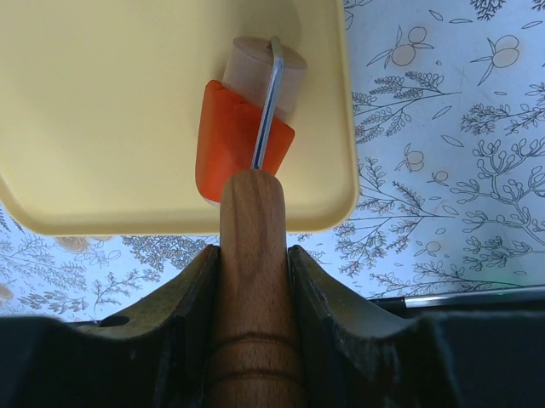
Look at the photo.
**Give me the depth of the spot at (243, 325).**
About 11 centimetres.

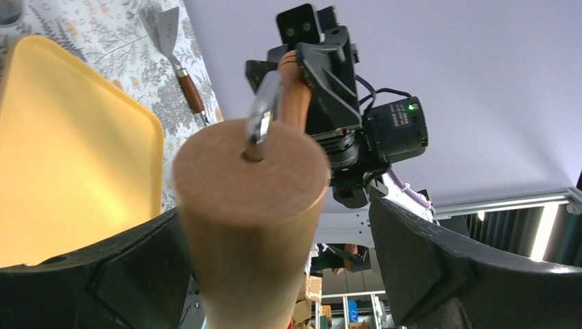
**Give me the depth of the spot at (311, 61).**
About 18 centimetres.

